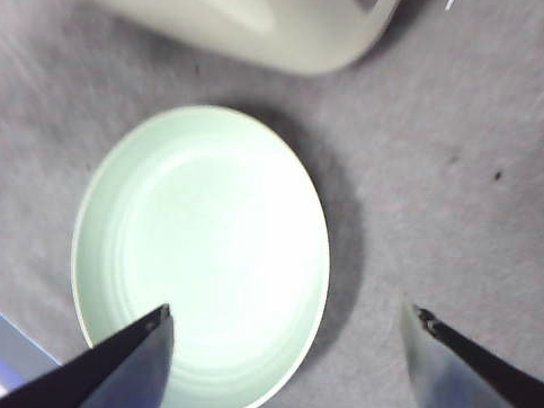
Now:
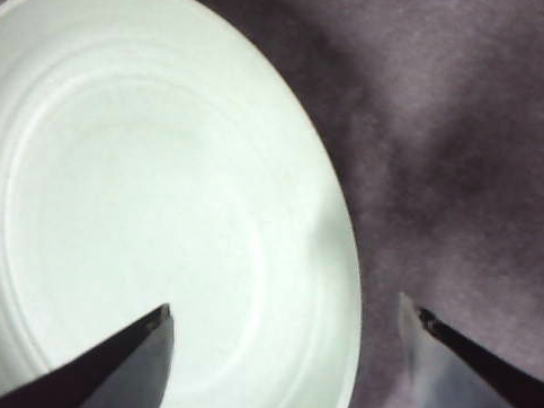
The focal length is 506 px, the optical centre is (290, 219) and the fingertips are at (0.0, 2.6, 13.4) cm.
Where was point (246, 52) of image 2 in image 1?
[280, 145]
